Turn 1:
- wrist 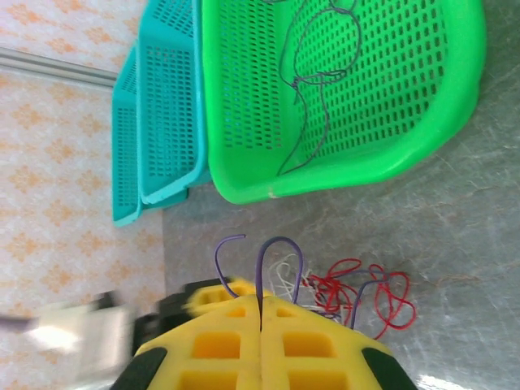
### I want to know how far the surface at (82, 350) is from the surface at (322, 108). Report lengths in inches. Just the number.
11.4

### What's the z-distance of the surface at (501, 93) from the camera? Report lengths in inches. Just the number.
8.2

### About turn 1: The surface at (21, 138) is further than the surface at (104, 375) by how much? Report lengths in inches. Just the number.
21.2

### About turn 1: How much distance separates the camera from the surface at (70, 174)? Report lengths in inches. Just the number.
28.4

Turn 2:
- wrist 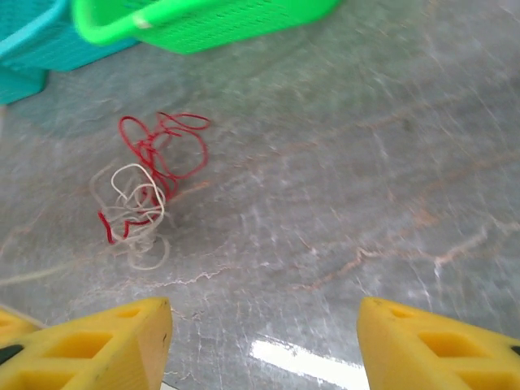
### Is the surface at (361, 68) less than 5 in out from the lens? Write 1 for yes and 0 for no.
0

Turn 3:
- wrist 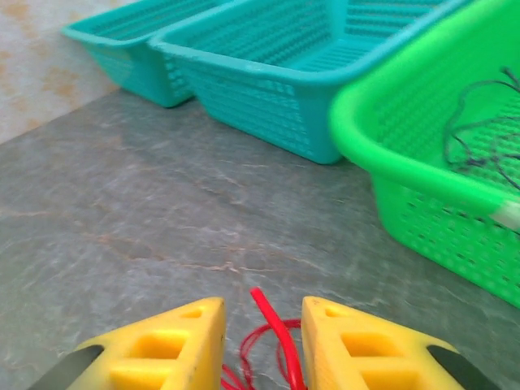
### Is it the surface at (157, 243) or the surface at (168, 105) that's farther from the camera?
surface at (168, 105)

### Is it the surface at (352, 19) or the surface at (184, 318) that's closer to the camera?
surface at (184, 318)

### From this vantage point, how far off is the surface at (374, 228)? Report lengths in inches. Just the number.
9.4

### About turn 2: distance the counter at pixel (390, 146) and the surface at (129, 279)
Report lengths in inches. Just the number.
11.5

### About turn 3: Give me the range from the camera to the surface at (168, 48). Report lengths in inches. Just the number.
12.0

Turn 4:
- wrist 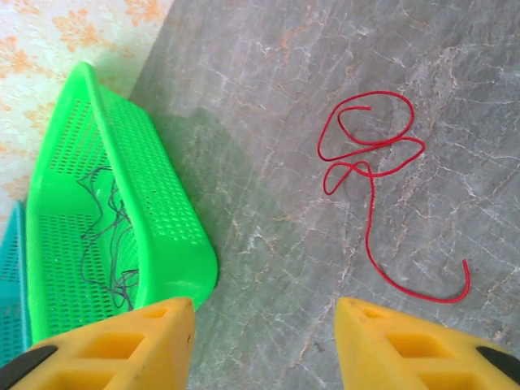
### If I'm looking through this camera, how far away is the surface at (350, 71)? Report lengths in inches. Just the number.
9.4

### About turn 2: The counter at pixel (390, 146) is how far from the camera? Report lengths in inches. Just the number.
8.4

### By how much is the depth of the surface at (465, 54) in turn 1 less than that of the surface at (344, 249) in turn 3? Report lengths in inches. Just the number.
3.5

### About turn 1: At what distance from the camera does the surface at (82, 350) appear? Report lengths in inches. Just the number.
5.7

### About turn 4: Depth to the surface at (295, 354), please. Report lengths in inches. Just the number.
9.4

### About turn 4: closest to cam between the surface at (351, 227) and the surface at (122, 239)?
surface at (351, 227)

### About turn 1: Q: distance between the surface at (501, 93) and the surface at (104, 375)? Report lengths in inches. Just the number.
11.1

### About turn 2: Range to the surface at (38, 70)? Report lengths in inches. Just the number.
20.3

